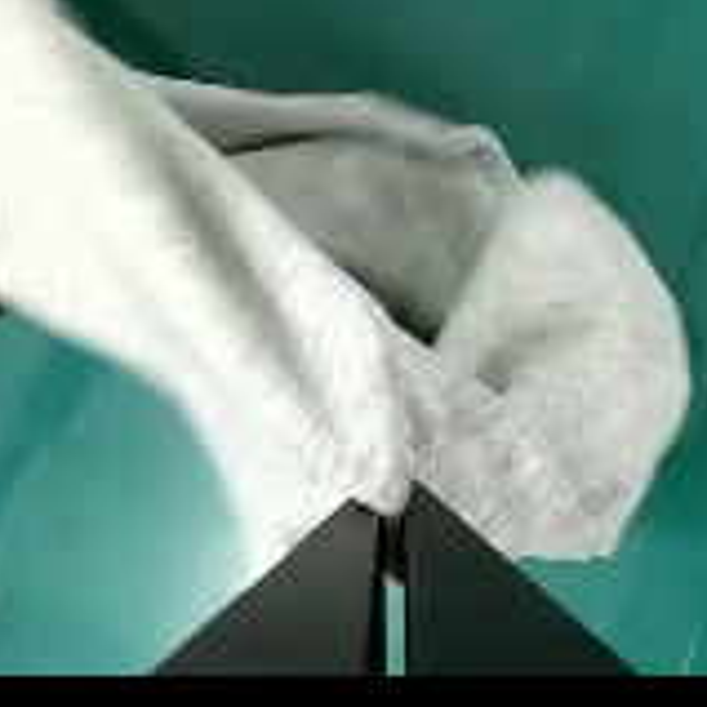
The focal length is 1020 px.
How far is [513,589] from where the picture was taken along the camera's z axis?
123 mm

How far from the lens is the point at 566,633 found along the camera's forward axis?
11.2cm

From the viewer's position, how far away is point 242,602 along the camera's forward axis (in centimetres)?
12.1

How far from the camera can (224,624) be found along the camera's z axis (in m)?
0.115

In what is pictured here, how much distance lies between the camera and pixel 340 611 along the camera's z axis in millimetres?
118
